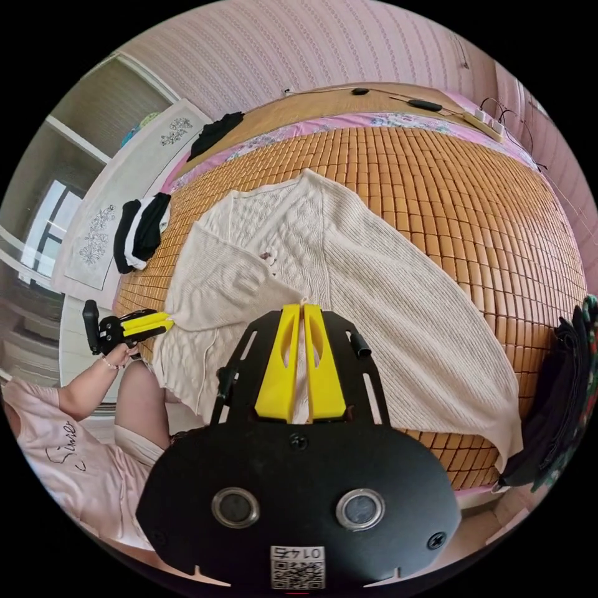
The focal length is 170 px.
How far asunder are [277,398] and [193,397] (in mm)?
363

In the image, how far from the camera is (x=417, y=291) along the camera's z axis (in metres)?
0.217

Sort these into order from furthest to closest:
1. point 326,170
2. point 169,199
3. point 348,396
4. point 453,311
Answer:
point 169,199, point 326,170, point 453,311, point 348,396

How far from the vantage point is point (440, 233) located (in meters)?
0.228

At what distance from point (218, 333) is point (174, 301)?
0.209m

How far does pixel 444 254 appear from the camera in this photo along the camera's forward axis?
220 millimetres

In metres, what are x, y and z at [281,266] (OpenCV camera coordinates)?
(-0.031, -0.068, 0.305)

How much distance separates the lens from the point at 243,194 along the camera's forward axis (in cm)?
43.4

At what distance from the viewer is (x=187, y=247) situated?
0.450 m

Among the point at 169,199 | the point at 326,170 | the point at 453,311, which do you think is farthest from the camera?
the point at 169,199

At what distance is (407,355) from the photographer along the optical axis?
0.677 ft

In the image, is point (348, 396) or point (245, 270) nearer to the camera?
point (348, 396)

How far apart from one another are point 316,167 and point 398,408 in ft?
1.718

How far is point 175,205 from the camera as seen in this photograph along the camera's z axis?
65.6 cm

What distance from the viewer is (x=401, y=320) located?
0.216 metres

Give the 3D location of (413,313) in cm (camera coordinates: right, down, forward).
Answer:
(15.9, 1.1, 21.5)

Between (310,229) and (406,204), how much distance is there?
195 mm

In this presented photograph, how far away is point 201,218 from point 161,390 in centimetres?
60.7

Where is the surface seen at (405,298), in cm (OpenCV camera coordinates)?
(14.8, -0.9, 22.0)

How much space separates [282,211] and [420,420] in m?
0.450

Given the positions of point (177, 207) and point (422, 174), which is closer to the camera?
point (422, 174)

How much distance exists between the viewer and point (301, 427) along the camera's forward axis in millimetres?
48

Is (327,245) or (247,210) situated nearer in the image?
(327,245)
